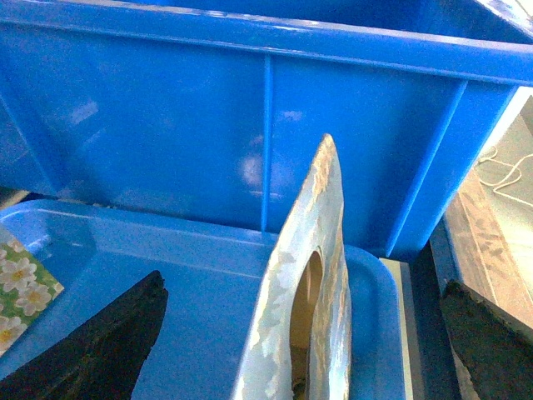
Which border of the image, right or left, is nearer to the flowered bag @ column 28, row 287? left
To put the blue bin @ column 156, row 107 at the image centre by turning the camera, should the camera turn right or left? left
